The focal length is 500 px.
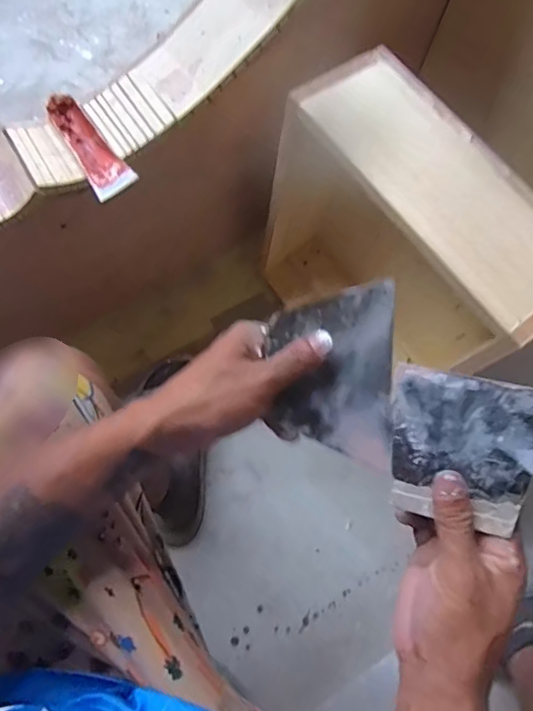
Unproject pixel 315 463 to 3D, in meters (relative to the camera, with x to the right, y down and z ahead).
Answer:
(0.079, 0.174, 0.854)

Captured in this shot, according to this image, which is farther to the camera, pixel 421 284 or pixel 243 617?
pixel 421 284

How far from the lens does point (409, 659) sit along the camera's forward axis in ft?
1.14

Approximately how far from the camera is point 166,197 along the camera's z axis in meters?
0.75

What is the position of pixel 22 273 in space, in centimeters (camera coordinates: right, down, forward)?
(-34.0, -11.5, 68.6)

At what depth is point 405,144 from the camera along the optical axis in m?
0.53

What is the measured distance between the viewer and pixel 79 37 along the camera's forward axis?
1.12 meters

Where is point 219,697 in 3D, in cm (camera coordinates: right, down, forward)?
(-3.5, 25.2, 40.4)

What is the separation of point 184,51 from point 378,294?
431mm

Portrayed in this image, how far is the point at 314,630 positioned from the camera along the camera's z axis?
79.9cm

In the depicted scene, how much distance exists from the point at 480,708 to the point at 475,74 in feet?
2.60

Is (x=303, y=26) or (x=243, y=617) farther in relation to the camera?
(x=243, y=617)

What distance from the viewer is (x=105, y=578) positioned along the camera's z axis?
384 mm

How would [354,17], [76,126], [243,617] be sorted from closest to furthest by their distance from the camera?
[76,126]
[354,17]
[243,617]

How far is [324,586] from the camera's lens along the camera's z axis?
2.684 feet

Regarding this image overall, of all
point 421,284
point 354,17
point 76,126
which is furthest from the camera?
point 421,284

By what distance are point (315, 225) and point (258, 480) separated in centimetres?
45.3

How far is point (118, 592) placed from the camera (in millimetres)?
384

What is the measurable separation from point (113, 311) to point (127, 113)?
0.36 meters

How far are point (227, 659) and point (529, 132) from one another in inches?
34.76

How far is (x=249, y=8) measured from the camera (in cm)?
55.9

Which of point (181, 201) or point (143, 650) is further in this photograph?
point (181, 201)

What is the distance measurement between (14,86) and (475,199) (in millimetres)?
1082
